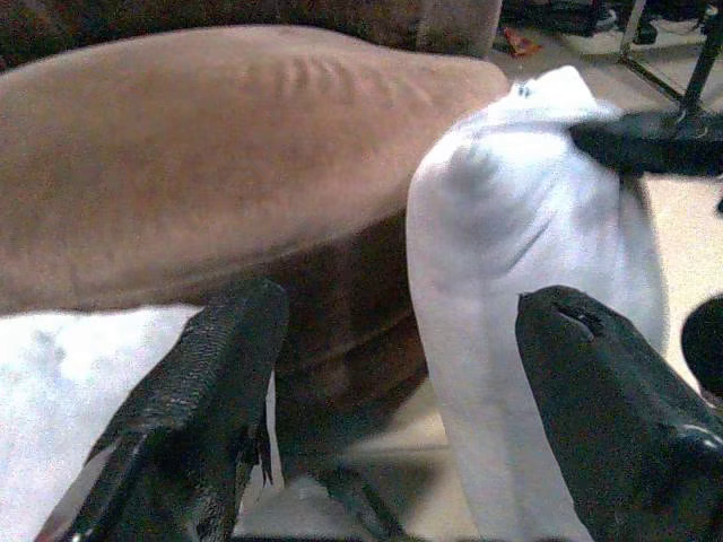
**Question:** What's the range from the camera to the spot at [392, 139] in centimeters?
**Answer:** Approximately 36.5 centimeters.

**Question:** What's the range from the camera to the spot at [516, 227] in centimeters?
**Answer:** Approximately 25.2 centimeters.

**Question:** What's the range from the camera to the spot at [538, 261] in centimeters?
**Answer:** Approximately 25.8 centimeters.

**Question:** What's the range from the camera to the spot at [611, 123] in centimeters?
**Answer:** Approximately 24.2 centimeters.

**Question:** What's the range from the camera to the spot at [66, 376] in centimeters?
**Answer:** Approximately 24.2 centimeters.

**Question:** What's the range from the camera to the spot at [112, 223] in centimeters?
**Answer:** Approximately 30.5 centimeters.

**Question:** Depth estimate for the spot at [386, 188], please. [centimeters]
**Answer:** The spot at [386, 188] sits about 34.0 centimeters away.

